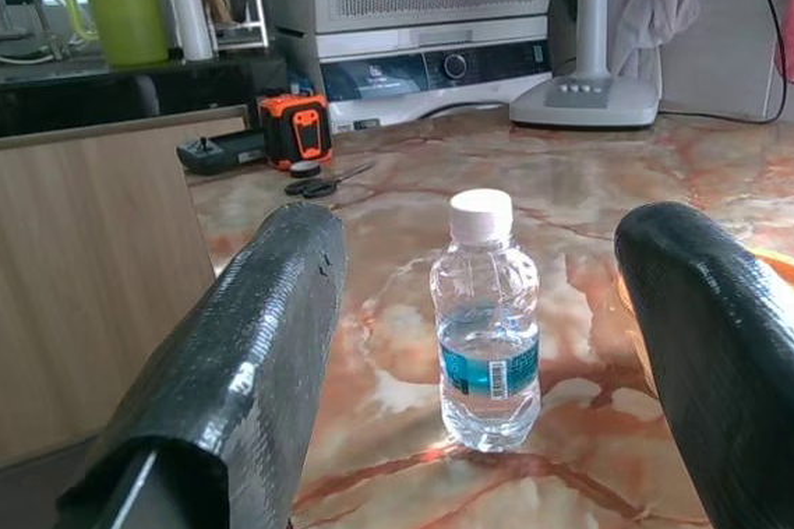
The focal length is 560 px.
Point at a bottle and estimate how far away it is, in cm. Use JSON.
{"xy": [484, 279], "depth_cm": 25.8}
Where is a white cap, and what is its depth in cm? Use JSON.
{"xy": [480, 211], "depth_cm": 25.0}
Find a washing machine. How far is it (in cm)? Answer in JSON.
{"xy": [397, 7], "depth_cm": 111.0}
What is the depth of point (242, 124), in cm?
113.2
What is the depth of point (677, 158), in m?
0.711
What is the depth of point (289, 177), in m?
0.723
